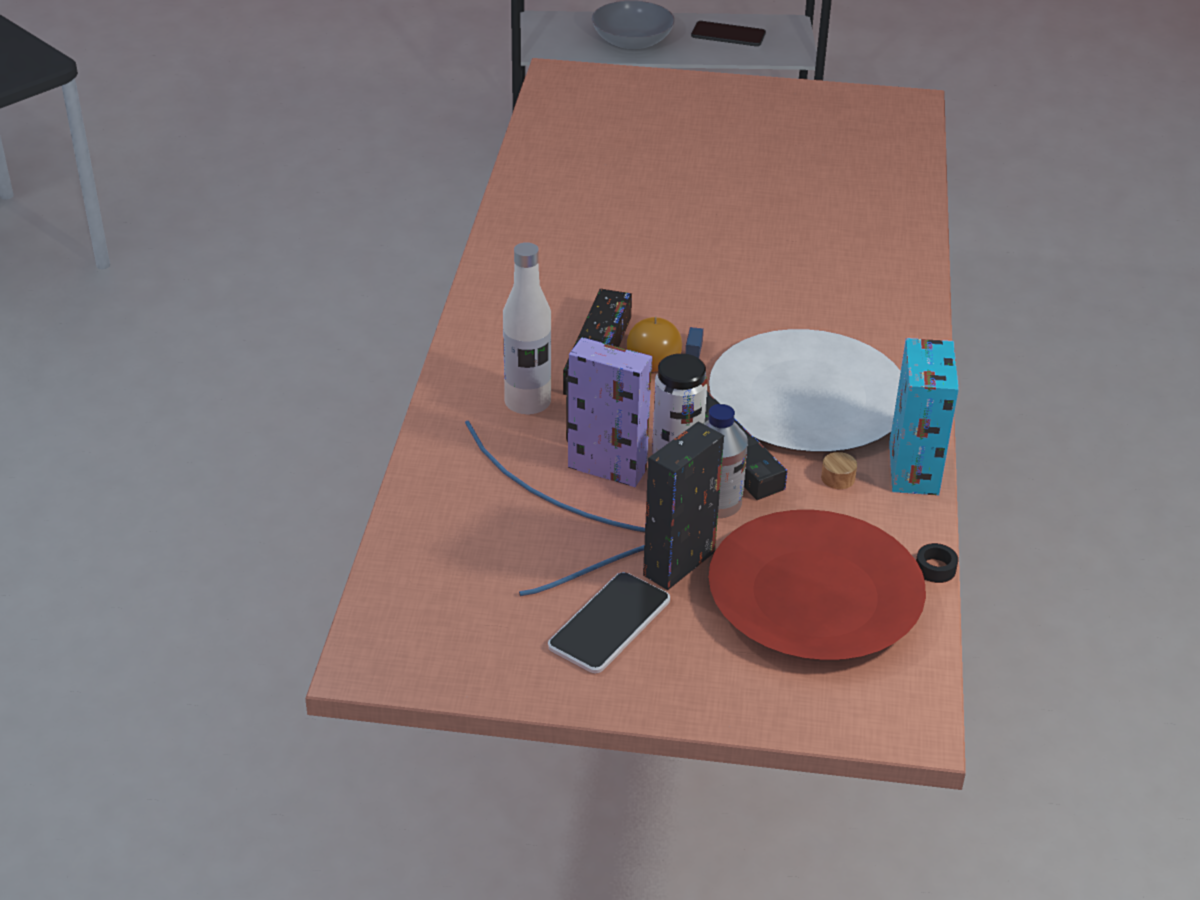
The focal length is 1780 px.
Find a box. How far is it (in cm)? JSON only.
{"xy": [608, 411], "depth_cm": 211.5}
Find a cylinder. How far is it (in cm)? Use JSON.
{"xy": [839, 470], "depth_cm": 216.1}
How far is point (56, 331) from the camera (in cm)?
353.5
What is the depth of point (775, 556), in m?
2.07
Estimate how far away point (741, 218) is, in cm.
265.0
